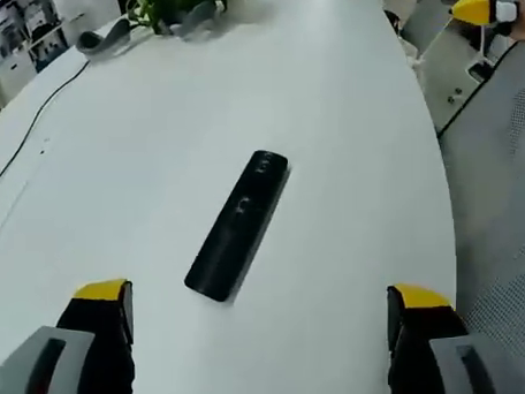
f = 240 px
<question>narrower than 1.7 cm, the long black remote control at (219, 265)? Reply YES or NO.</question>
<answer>NO.</answer>
